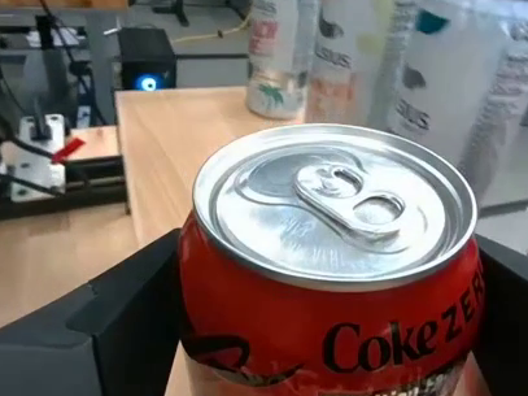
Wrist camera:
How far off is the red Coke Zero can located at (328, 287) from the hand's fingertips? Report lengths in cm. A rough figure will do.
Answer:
approximately 4 centimeters
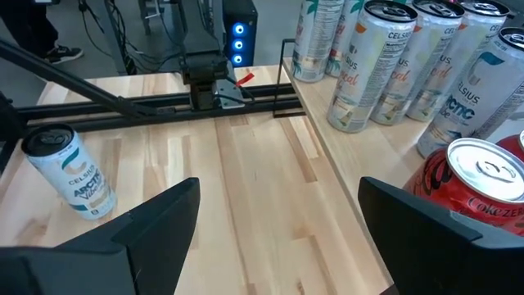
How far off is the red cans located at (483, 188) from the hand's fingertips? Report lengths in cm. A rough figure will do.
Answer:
approximately 14 centimeters
